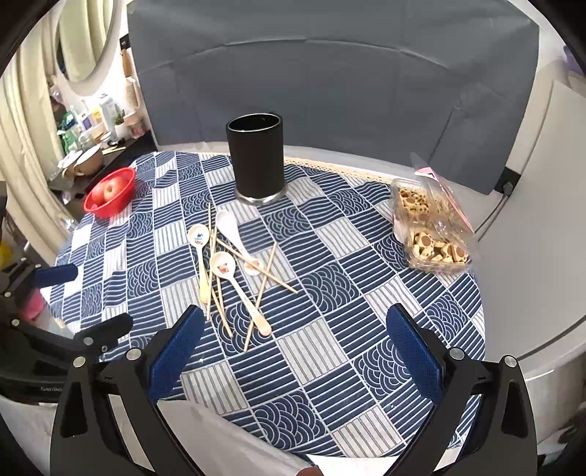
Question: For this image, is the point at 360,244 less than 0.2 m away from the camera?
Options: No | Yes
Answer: No

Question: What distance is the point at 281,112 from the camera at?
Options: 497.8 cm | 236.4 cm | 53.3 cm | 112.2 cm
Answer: 53.3 cm

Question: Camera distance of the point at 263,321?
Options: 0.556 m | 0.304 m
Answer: 0.304 m

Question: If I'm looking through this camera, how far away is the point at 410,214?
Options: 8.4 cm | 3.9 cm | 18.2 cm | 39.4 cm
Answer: 39.4 cm

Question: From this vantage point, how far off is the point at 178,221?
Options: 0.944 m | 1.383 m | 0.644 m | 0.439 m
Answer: 0.439 m

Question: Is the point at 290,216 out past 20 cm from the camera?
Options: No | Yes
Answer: Yes

